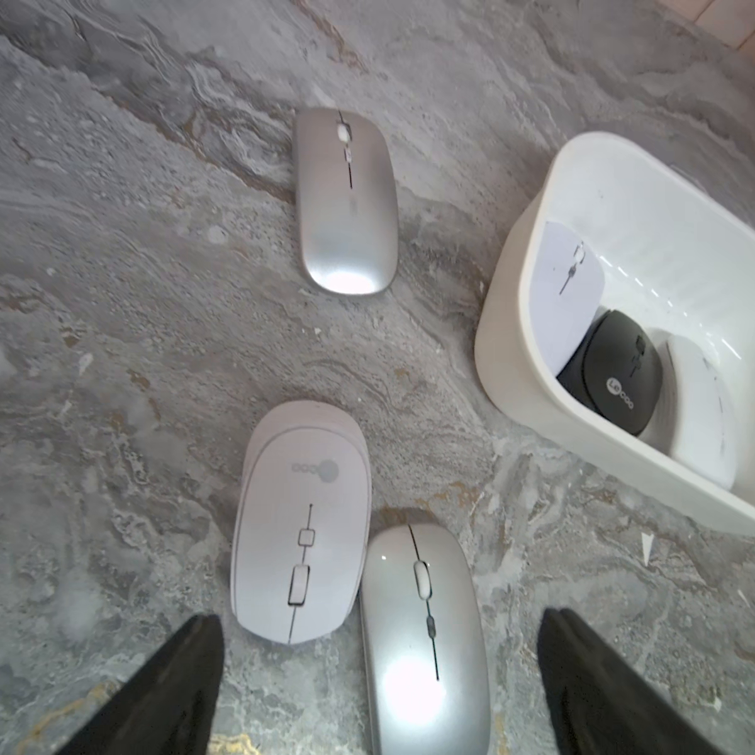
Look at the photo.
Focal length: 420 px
Relative to the gripper, how far over to the left or right is the white mouse at pixel (301, 523)? I need it in inches. Count left as positive. 1.3
From the fingertips, how far forward (along the gripper axis) is the black mouse at pixel (614, 373)? I need it in inches. 6.2
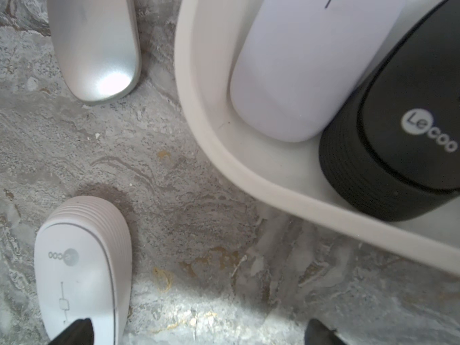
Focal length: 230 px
Relative to the gripper, how far over to the left or right is the white mouse at pixel (83, 275)? I need it in inches. Count left as positive. 2.7
From the fingertips, how far forward (along the gripper axis) is the silver mouse at pixel (100, 53)? I need it in inches. 3.9
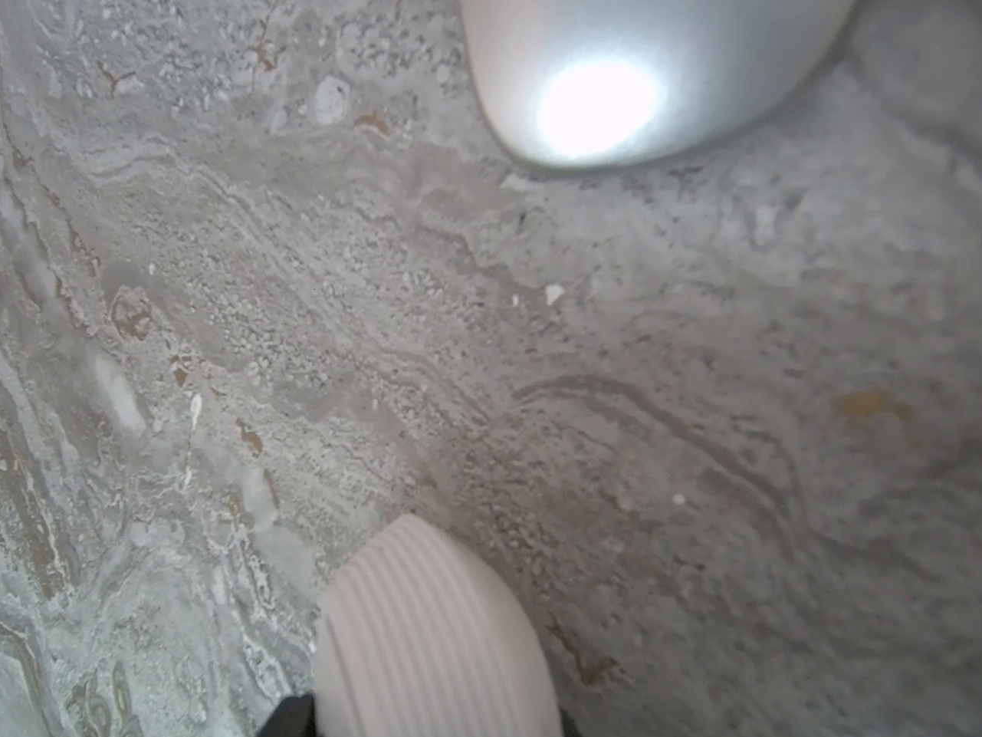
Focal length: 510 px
Relative to the gripper, how far over to the left or right is the silver mouse at pixel (655, 62)? I need it in inches. Positive means left. -1.3
From the fingertips, how far forward (along the gripper axis) is the silver mouse at pixel (655, 62)? I need it in inches. 1.1
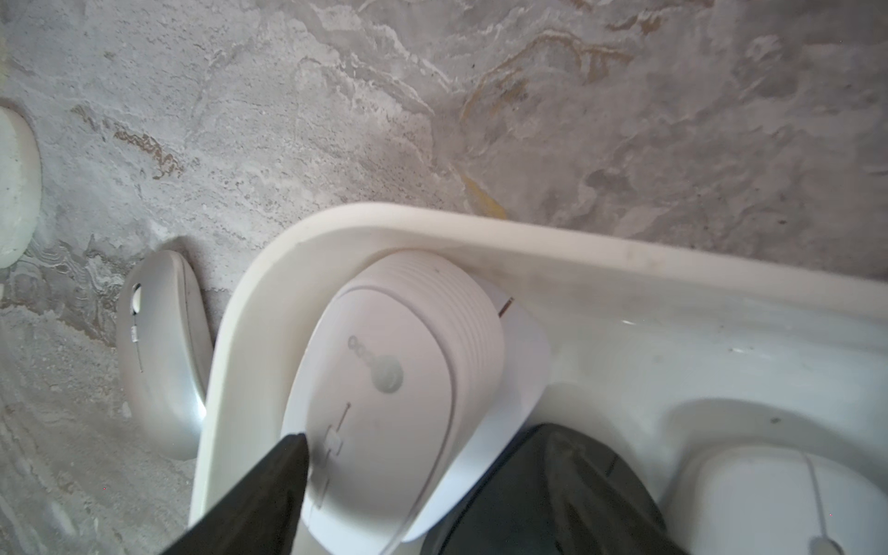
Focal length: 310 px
Relative to the gripper, how far over to the left or right is the white mouse at pixel (393, 384)? I need it in inches. Count left as positive. 0.4
